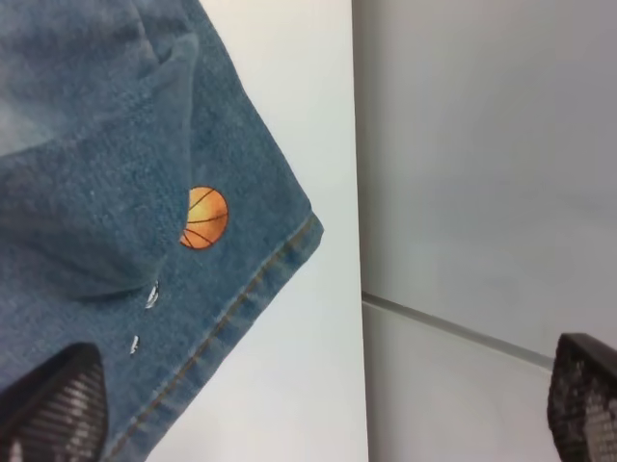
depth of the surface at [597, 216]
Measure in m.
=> Around 0.229 meters.
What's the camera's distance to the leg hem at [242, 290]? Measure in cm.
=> 25.3 centimeters.
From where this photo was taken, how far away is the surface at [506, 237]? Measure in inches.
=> Around 10.4 inches.
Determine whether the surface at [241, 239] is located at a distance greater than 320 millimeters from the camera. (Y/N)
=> N
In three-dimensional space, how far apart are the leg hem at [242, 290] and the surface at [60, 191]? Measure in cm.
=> Looks like 10.7 centimeters.
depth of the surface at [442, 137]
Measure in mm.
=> 286 millimeters or so.
